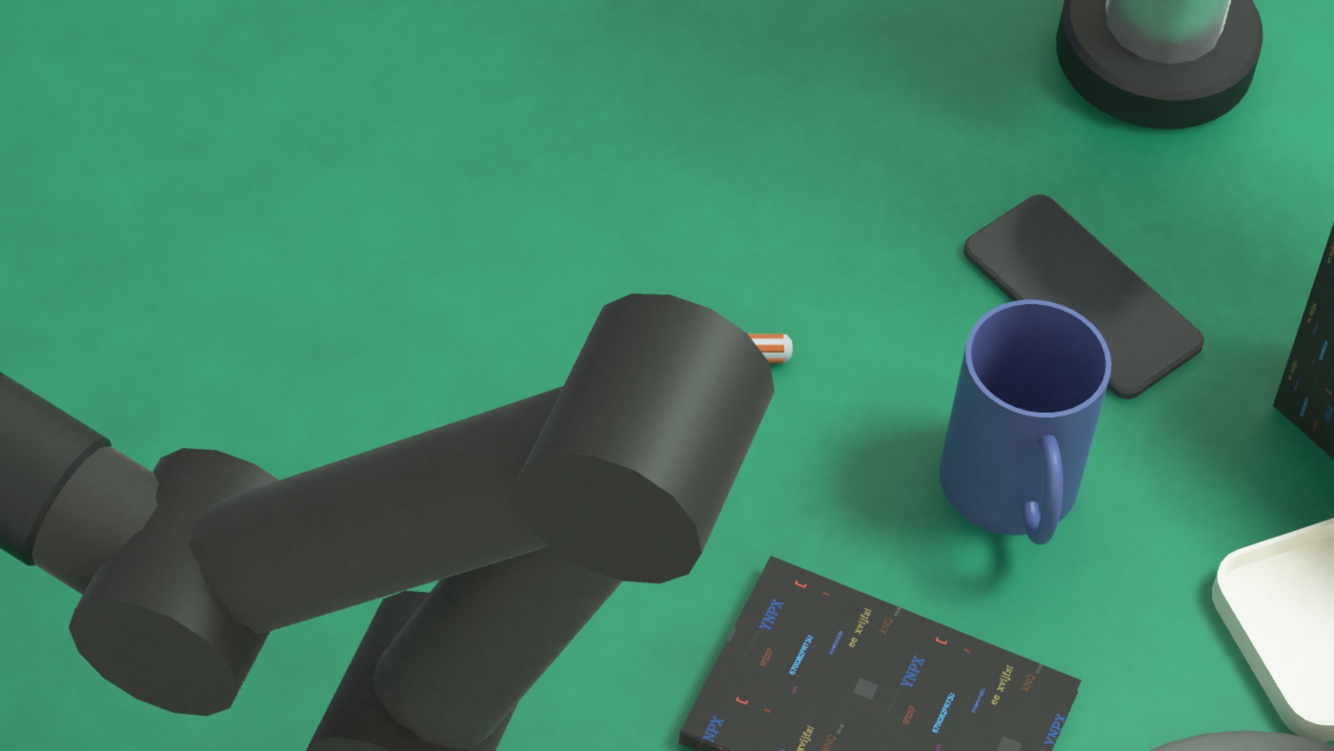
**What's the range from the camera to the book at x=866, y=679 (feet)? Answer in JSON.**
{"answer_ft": 7.0}

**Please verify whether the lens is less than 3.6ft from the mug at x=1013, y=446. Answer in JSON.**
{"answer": false}

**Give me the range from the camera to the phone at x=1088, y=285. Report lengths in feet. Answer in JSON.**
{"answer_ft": 7.5}

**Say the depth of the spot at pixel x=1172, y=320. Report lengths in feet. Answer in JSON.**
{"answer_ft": 7.5}

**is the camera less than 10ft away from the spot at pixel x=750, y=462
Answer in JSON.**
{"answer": true}

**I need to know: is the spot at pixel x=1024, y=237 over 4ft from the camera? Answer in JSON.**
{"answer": true}

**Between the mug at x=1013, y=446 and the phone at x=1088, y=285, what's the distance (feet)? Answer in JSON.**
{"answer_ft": 0.7}

